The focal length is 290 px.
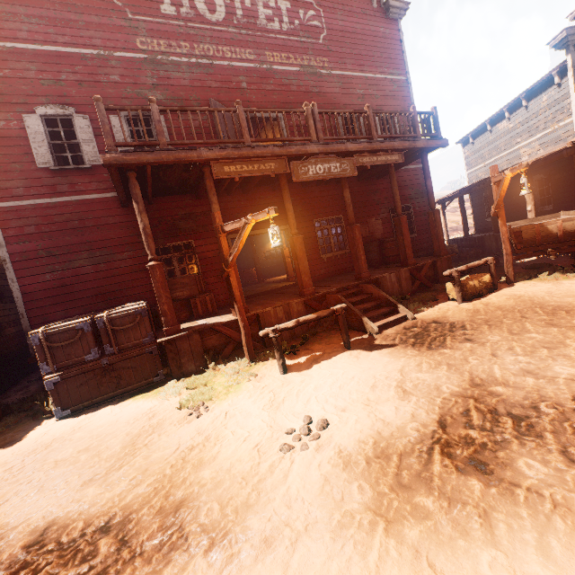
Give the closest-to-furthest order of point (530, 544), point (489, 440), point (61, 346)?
1. point (530, 544)
2. point (489, 440)
3. point (61, 346)

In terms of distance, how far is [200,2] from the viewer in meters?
9.47

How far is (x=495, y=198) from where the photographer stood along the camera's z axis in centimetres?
812

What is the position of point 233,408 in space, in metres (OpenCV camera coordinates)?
(-0.86, 1.91, 4.55)

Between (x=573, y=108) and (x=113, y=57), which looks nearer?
(x=113, y=57)

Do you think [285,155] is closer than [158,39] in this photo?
Yes

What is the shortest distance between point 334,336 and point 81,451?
519 centimetres

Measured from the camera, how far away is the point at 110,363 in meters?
6.05

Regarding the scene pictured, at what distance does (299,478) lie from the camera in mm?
2795

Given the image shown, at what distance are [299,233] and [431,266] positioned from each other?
489 centimetres

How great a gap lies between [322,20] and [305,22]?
34.2 inches

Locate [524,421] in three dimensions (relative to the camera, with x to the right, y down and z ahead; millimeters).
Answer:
(2390, 1356, 2902)

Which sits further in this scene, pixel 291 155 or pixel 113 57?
pixel 113 57

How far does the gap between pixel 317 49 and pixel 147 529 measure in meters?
14.7

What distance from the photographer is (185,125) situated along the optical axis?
9242mm

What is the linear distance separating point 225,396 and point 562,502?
14.1 feet

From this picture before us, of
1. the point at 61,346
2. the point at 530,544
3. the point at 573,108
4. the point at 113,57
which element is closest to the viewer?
the point at 530,544

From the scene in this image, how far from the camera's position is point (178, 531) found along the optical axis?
8.25ft

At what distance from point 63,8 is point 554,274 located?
15480 mm

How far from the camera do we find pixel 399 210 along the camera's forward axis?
947 cm

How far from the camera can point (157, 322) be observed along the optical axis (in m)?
7.88

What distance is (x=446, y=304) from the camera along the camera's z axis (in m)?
7.71

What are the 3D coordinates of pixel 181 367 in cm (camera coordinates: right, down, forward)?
(-239, 180, 651)
